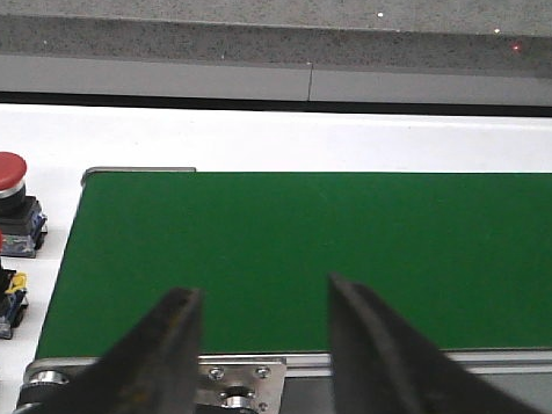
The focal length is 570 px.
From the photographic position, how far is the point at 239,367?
0.299m

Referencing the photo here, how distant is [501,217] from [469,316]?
0.306ft

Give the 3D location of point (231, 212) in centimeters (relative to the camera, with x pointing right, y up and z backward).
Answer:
(-3.0, -0.4, -37.9)

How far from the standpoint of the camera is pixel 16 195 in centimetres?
39.6

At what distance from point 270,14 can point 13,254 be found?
12.46 inches

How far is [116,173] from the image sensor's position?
0.399 m

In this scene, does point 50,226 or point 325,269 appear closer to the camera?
point 325,269

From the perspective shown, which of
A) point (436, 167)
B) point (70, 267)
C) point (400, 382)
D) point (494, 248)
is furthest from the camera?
point (436, 167)

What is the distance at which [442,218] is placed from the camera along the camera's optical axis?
38.6 centimetres

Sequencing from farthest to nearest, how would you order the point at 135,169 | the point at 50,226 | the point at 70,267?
the point at 50,226 > the point at 135,169 > the point at 70,267

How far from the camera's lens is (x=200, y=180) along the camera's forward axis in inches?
15.77

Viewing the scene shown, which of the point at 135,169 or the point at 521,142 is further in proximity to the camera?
the point at 521,142

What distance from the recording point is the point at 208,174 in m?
0.405

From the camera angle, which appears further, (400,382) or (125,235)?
(125,235)

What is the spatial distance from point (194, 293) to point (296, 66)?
47.8 centimetres

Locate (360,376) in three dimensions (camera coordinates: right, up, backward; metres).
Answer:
(0.015, -0.030, -0.101)

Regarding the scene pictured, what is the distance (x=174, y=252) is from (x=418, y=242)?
0.154m

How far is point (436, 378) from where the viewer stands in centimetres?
8.2

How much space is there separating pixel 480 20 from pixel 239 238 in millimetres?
359

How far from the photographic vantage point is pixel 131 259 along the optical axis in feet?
1.131

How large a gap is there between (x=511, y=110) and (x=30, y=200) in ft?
1.595

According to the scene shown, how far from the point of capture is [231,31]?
20.94 inches

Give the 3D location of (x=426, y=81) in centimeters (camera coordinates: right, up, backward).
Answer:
(15.4, 12.8, -58.4)
